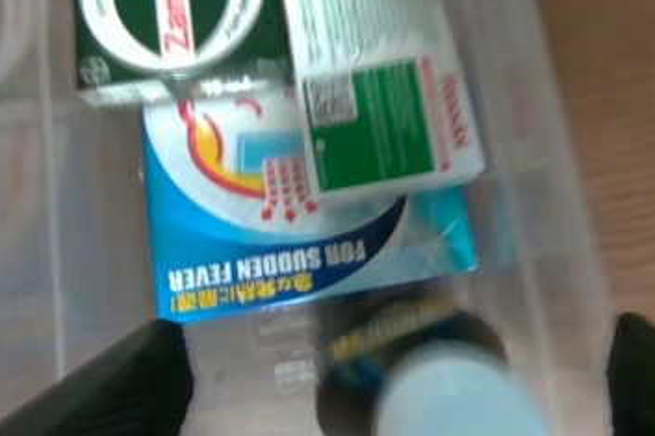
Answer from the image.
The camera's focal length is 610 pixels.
Moving the container at column 47, row 295 horizontally to reach the white cap at column 492, row 422: right or left?
Answer:
right
Is the container at column 47, row 295 a place that the white cap at column 492, row 422 reaches by moving closer to the camera or farther from the camera?
Answer:
farther
